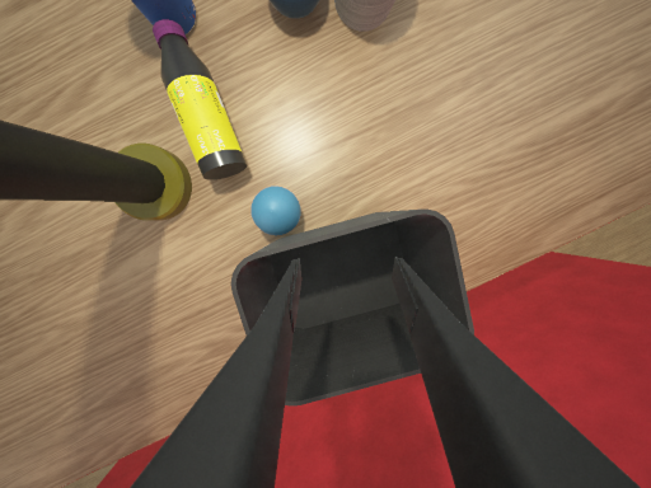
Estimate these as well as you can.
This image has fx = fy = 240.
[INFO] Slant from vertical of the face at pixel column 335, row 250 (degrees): 90°
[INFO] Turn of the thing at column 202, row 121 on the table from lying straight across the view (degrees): 70°
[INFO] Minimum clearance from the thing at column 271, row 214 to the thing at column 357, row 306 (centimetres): 0.5 centimeters
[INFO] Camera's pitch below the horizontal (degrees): 83°
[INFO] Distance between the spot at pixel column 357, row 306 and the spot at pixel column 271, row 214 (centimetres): 16.9 centimeters
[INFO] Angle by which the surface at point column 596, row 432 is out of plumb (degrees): 0°
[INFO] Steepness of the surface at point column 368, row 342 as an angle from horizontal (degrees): 90°
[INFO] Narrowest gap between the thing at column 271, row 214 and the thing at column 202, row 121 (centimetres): 3.6 centimeters
